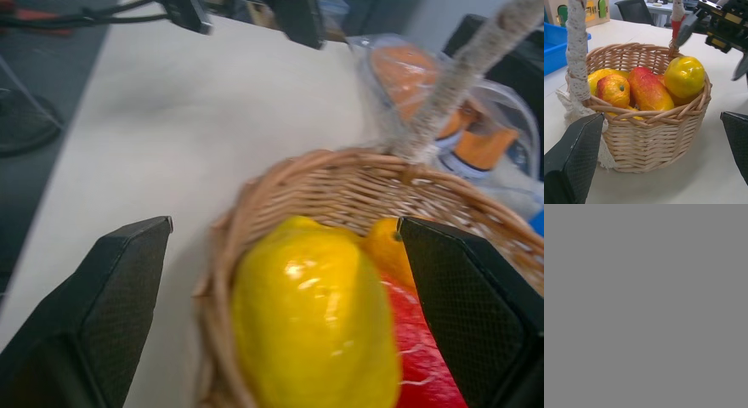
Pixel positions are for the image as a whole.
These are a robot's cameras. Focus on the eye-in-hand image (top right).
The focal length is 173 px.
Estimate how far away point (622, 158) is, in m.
0.20
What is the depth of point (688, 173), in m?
0.23
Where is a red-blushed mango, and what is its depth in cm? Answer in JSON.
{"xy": [649, 89], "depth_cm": 23.2}
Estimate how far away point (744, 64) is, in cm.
21.4
